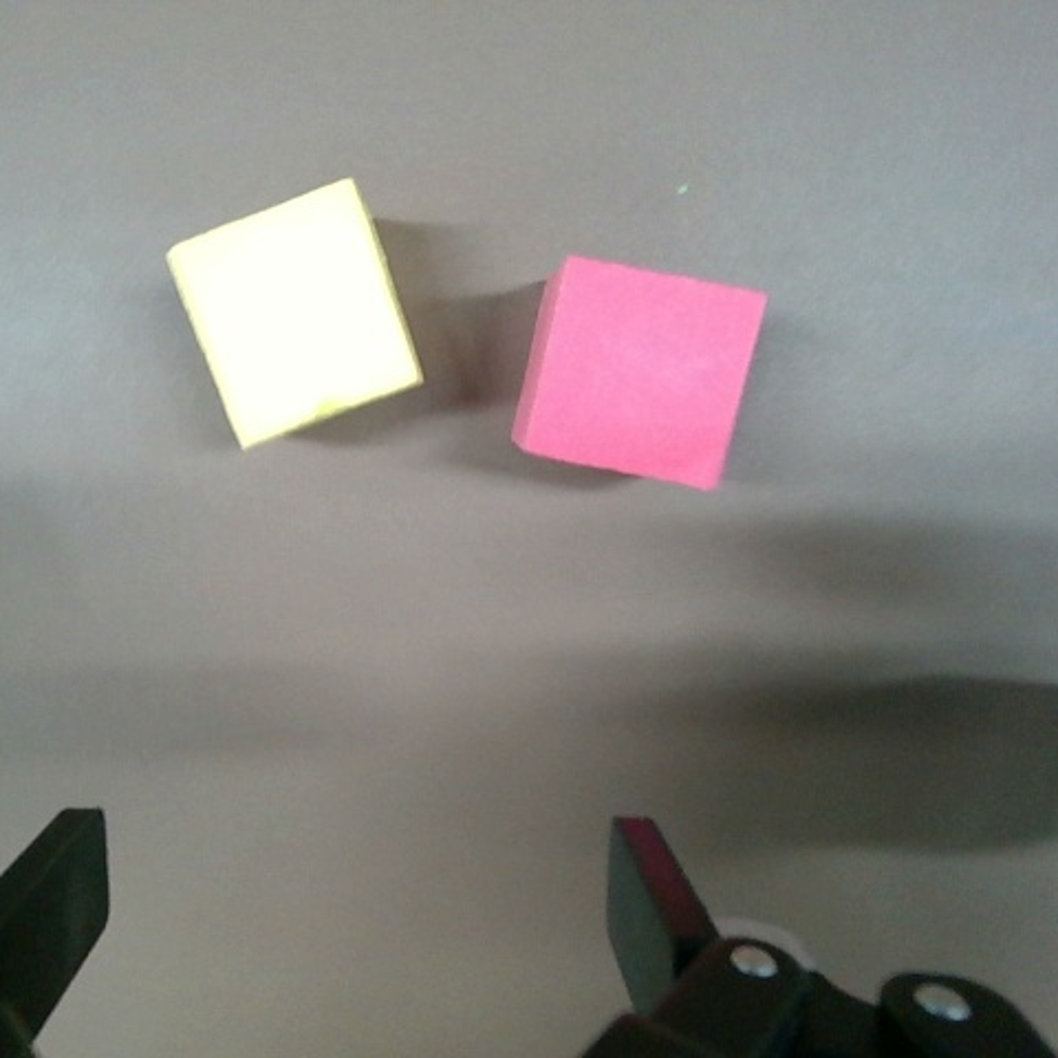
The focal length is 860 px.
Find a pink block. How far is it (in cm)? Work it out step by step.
Position in the image: (638, 364)
Opposite edges: (619, 469), (658, 275)
Span in pixels = sqrt((658 - 619)**2 + (469 - 275)**2) = 198 px
Actual span ~ 5.8 cm
Distance = focal length * actual span / span in pixels = 860 * 5.8 / 198 = 25.2 cm
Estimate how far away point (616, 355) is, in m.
0.255
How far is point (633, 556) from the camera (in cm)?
32.5
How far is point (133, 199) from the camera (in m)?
0.313
